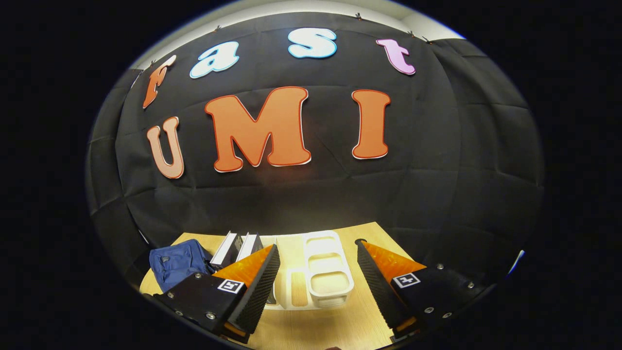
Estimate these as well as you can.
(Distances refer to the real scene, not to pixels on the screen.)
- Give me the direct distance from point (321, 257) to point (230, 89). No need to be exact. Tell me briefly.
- Just about 66cm.
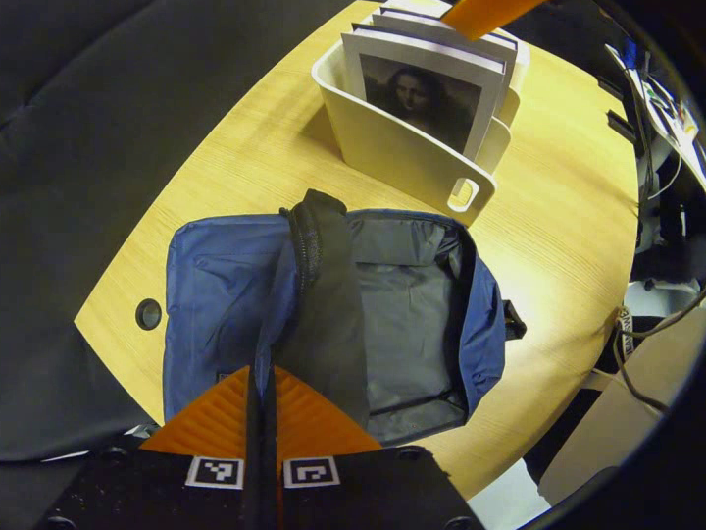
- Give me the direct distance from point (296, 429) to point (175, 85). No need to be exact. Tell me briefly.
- Just about 47cm.
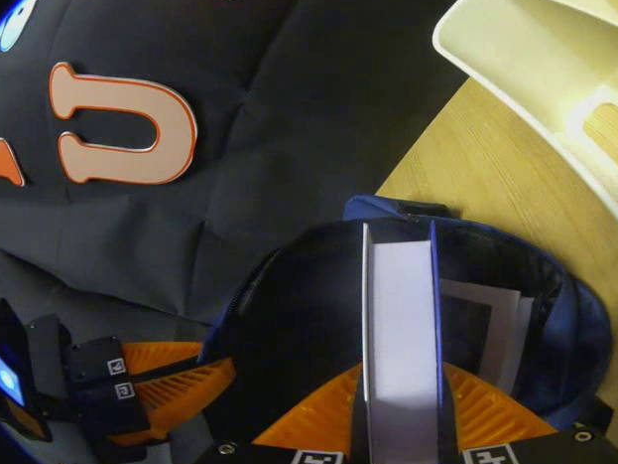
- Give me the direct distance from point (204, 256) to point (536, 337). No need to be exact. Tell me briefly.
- Just about 66cm.
